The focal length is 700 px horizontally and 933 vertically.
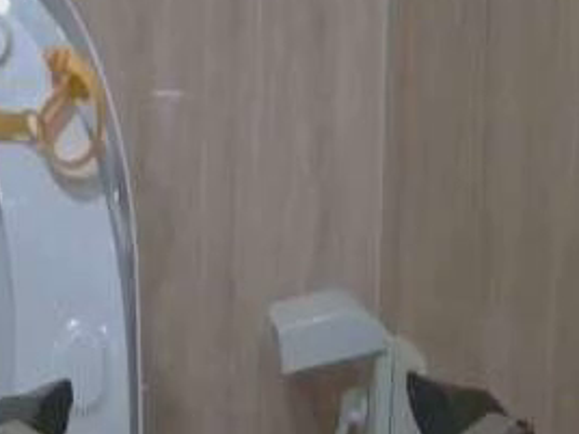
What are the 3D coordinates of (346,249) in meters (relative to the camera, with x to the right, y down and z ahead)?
(0.068, 0.029, 0.866)

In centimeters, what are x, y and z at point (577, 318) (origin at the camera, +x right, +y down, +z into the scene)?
(18.5, 4.9, 47.2)

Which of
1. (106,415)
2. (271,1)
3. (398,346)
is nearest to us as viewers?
(106,415)

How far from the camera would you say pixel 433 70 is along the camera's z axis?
0.72 meters

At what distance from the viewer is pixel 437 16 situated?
723 millimetres

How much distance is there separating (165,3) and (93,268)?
40.2cm

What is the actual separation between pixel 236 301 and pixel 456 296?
0.29 meters

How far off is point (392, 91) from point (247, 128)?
0.18m

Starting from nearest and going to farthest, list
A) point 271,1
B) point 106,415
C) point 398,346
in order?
point 106,415 → point 398,346 → point 271,1

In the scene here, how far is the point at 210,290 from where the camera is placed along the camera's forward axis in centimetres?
83.8

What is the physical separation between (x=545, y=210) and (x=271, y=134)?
402mm

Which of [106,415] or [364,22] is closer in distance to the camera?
[106,415]

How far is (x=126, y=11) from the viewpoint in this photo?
816mm

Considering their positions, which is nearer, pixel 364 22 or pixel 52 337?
pixel 52 337

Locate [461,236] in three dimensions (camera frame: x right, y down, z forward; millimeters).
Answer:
(153, 13, 648)

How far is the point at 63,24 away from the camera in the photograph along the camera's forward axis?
1.809 feet

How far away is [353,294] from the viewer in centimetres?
86.3

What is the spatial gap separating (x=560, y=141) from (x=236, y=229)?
1.411 feet

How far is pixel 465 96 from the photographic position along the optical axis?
0.65m

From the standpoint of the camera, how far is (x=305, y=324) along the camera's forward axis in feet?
2.43

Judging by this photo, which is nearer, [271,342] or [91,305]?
[91,305]

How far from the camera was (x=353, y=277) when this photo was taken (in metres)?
0.87

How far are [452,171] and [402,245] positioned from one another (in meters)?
0.14
